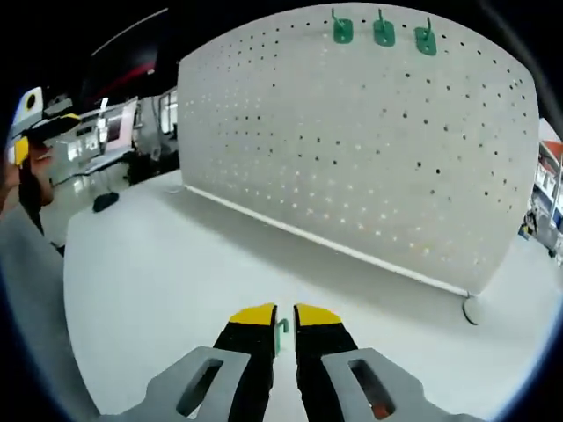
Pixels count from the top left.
What is the distance between the camera and the surface at (381,253)? Tell me briefly.
Close to 23.5 cm.
What is the distance between the camera and the surface at (182,269)? Tell me briefly.
Close to 21.6 cm.
What is the distance between the camera and the surface at (168,185)? Tell me briefly.
Close to 49.1 cm.
What is the distance between the camera and the surface at (135,243)? Tell me briefly.
Close to 24.6 cm.
What is the distance between the camera and the surface at (349,208)? Tell me briefly.
Close to 23.8 cm.
What is the distance between the camera and the surface at (361,263)? Tell me briefly.
Close to 24.7 cm.
Give me the range from the camera to the surface at (145,270). Tell me briefly.
The camera is 20.1 cm from the surface at (145,270).
